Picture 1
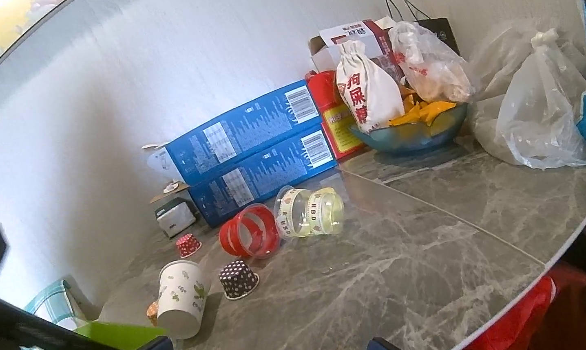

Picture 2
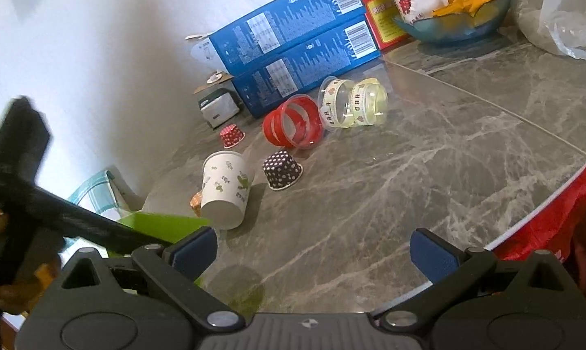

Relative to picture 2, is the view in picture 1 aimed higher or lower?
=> higher
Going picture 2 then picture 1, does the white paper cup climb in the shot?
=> no
